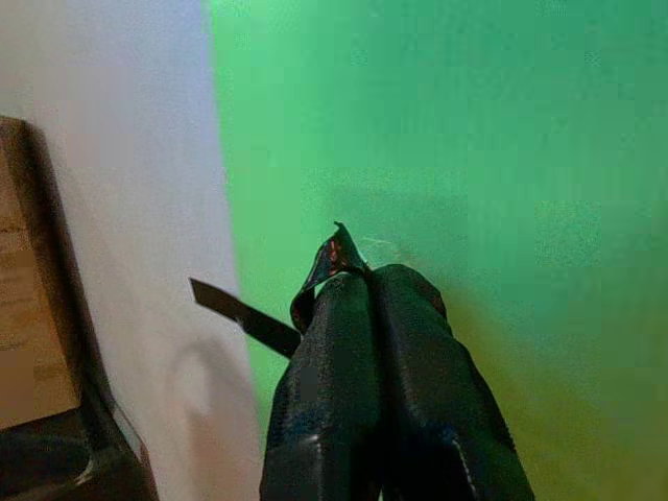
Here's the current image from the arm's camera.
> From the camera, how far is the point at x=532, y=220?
roughly 8.6 centimetres
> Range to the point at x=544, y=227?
roughly 8.5 centimetres
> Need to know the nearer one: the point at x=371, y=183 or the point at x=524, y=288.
the point at x=524, y=288
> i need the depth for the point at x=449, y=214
roughly 10.0 centimetres
